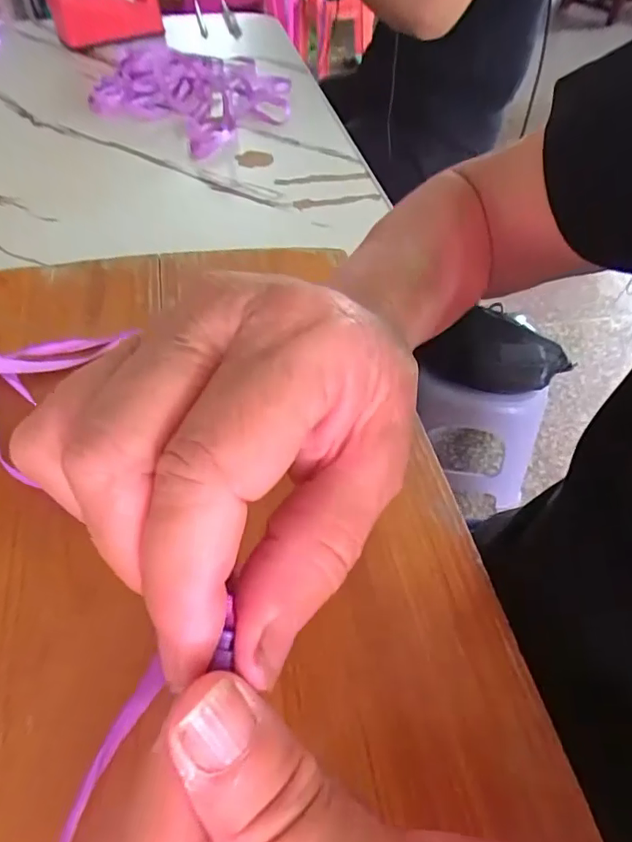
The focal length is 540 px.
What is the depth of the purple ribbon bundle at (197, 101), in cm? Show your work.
Endpoints: (130, 52), (281, 123)
Actual size ≈ 20.9 cm
Apparent size = √((281 - 130)² + (123 - 52)²) = 167 px
Distance = focal length · actual size / apparent size = 540 · 20.9 / 167 = 67.6 cm
